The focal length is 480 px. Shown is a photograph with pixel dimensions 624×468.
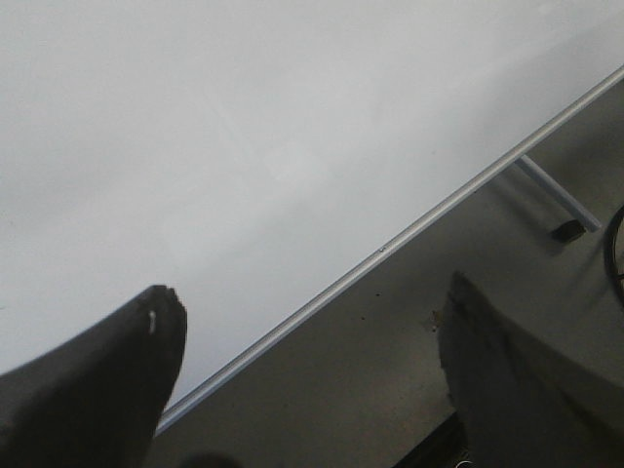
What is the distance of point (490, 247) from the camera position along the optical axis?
3.932 ft

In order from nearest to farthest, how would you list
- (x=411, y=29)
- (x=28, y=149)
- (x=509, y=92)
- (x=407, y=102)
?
(x=28, y=149)
(x=411, y=29)
(x=407, y=102)
(x=509, y=92)

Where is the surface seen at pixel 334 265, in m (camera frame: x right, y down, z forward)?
(0.022, 0.052, 0.467)

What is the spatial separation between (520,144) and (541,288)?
0.74m

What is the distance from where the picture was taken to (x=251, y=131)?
1.163 ft

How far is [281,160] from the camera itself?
1.245ft

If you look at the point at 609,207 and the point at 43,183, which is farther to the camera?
the point at 609,207

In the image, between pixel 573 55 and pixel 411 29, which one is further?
pixel 573 55

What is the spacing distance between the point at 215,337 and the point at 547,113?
0.43 metres

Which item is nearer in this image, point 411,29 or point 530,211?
point 411,29

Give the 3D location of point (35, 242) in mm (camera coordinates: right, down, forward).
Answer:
(-176, 19, 306)

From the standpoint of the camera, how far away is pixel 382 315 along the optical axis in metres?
1.13

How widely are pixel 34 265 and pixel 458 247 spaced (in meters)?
1.04

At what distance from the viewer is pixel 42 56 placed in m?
0.27

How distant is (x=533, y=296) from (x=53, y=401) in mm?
1231

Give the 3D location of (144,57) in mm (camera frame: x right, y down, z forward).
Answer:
(-103, -95, 295)

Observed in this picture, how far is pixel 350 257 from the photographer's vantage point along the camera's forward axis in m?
0.47

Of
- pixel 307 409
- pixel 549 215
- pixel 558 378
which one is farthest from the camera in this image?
pixel 549 215

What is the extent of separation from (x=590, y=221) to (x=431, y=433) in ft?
2.02

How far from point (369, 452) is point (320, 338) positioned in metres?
0.25

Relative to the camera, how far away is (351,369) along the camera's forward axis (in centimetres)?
108.3

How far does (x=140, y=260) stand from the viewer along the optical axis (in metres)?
0.35

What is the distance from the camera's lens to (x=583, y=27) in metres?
0.51
